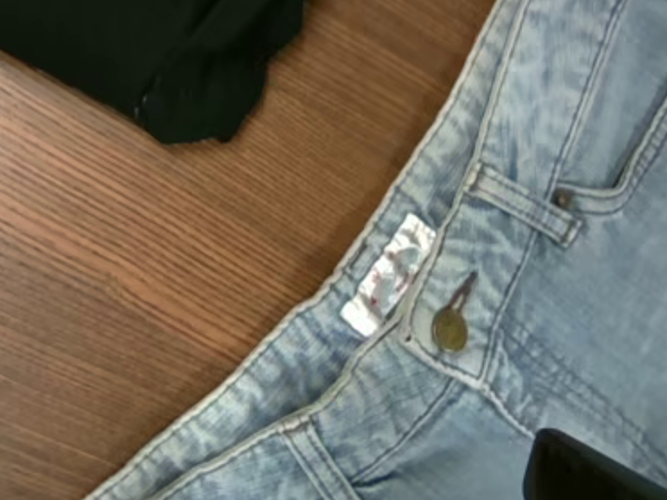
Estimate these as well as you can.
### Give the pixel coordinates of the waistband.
[393, 312]

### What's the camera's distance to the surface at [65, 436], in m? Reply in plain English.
It's about 0.202 m away.

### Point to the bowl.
I can't answer that: there isn't a bowl in the photo.

